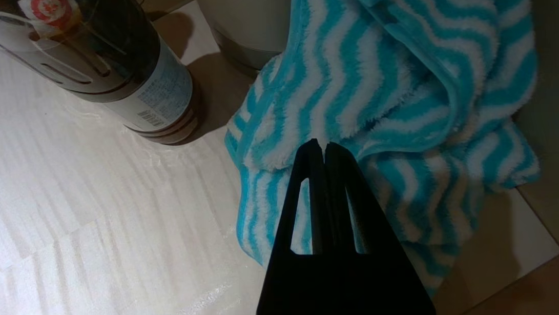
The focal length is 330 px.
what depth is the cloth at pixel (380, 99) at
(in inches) 6.3 inches
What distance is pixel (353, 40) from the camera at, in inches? 6.2 inches
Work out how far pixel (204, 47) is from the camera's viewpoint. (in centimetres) 32.9 centimetres
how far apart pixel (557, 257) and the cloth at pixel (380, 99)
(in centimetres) 20.7 centimetres
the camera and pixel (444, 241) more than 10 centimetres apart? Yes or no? yes
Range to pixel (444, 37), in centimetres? 14.6 centimetres
